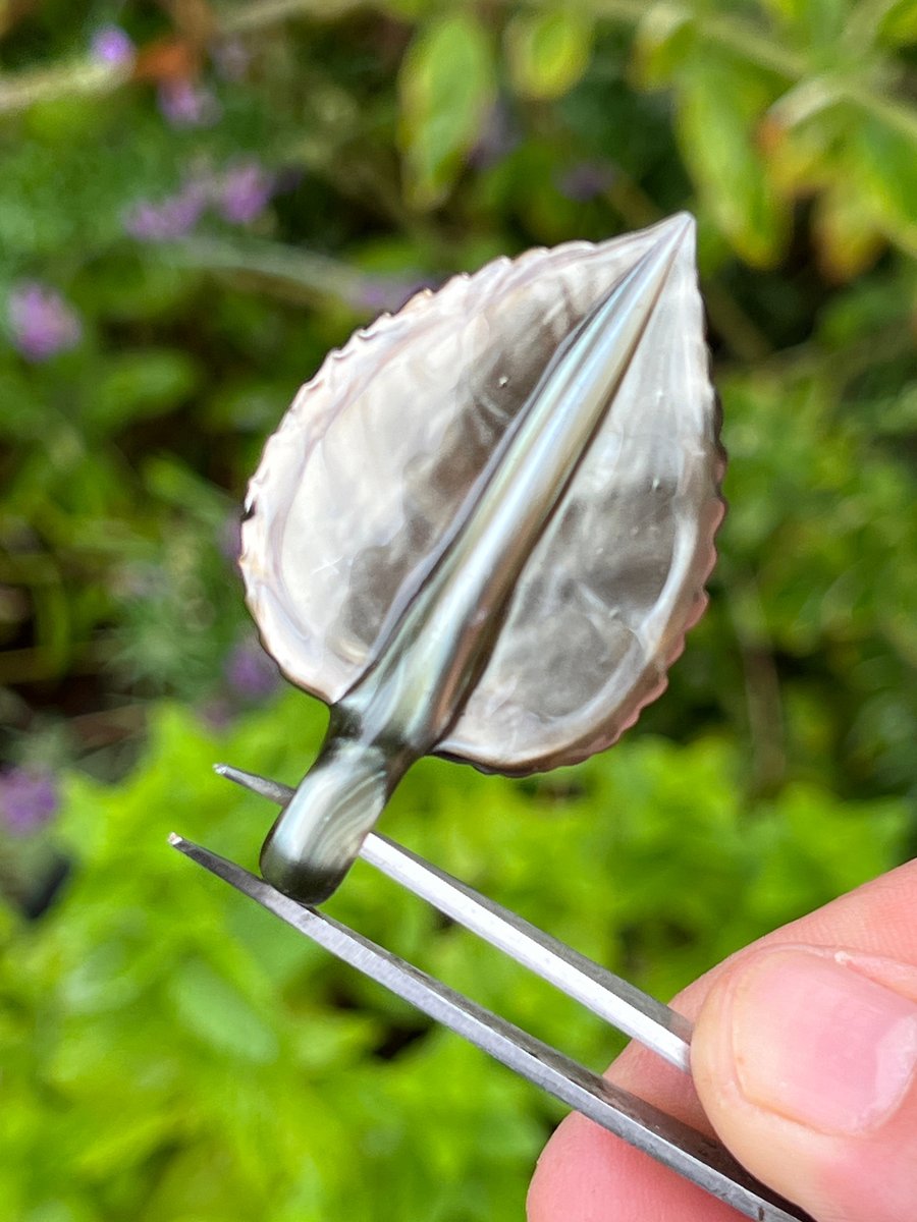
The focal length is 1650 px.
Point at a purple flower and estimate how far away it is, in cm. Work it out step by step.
Location: (167, 215)
Endpoints: (128, 232), (207, 197)
Apparent span = √((207 − 128)² + (232 − 197)²) = 86 px
Physical span ≈ 2.0 cm
Distance from the camera = focal length × physical span / apparent span = 1650 × 2.0 / 86 = 38.4 cm
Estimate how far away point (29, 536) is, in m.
0.43
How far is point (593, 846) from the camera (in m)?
0.33
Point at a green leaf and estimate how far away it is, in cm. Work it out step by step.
Location: (732, 154)
Endpoints: (704, 49), (763, 267)
Apparent span = √((763 − 704)² + (267 − 49)²) = 226 px
Physical span ≈ 4.2 cm
Distance from the camera = focal length × physical span / apparent span = 1650 × 4.2 / 226 = 30.7 cm
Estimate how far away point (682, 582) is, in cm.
20.6
